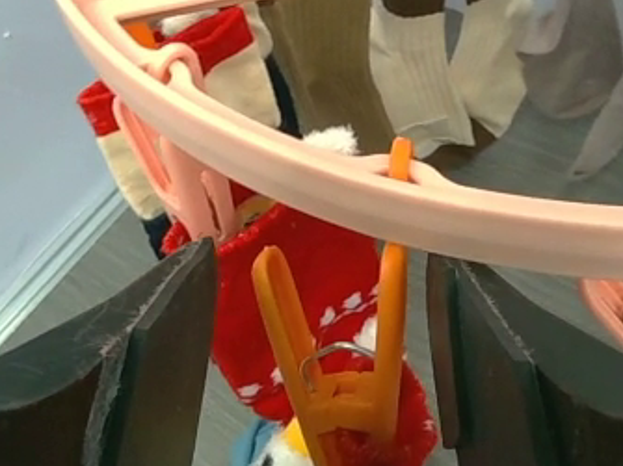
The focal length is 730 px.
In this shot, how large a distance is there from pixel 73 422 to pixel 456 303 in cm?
7.5

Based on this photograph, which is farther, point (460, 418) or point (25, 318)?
point (25, 318)

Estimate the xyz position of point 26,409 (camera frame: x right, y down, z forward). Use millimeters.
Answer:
(-25, 15, 65)

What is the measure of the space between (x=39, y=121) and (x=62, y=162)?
0.052 m

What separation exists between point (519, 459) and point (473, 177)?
0.537 metres

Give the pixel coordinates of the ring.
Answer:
[519,223]

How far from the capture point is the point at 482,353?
10.6 cm

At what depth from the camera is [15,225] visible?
0.654 metres

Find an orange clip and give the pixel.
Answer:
(324, 381)

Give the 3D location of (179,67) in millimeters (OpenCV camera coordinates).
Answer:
(-30, -38, 165)

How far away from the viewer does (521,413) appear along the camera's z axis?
0.084 metres

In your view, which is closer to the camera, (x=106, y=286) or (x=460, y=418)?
(x=460, y=418)

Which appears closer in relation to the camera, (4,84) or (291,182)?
(291,182)

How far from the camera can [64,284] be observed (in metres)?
0.621

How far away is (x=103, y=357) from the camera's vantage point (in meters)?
0.088

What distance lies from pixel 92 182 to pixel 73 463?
0.660 metres

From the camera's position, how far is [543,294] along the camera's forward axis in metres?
0.548

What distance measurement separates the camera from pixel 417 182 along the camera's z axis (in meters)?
0.140

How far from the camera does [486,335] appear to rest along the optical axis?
10.4cm
